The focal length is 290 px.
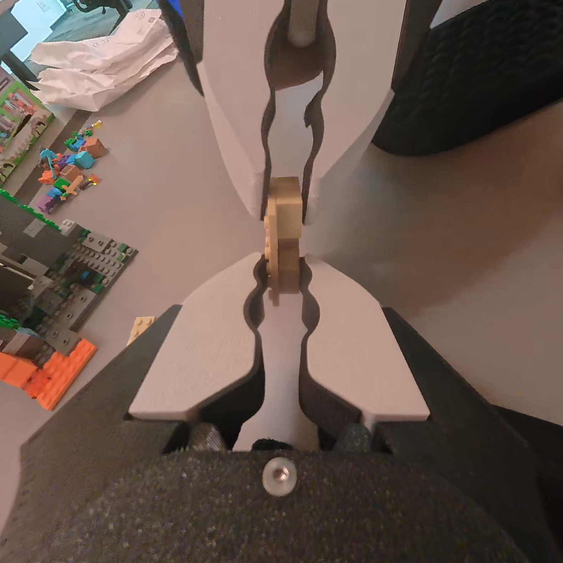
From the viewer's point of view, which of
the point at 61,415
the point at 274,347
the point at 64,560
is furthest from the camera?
the point at 274,347

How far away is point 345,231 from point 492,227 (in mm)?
86

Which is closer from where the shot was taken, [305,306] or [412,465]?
[412,465]

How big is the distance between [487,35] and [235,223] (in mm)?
246

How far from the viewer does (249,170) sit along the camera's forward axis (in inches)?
4.15

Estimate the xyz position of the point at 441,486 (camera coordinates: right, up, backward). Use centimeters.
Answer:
(2.7, -3.5, -4.8)

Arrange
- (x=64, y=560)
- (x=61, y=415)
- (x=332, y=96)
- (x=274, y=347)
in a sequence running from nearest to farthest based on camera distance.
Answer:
(x=64, y=560), (x=61, y=415), (x=332, y=96), (x=274, y=347)

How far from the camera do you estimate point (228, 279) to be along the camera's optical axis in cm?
10.6

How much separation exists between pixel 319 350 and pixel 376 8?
111mm

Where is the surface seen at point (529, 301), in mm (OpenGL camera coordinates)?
(126, -10, -144)

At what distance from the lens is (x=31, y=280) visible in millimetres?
266

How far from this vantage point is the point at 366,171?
219 mm

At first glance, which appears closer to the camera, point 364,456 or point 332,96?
point 364,456

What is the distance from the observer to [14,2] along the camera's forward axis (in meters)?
1.43

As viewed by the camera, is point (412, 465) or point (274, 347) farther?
point (274, 347)

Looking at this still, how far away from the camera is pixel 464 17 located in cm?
23.9

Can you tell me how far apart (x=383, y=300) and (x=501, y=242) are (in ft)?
0.24

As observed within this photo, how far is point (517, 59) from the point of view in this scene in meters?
0.20

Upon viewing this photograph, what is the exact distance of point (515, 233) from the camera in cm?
16.2

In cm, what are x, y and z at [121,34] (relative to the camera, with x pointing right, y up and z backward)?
(-26.3, 40.6, -47.3)

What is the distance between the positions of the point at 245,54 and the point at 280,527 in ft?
0.41

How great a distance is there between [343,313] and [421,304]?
9.0 cm

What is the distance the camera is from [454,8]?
28.4 cm
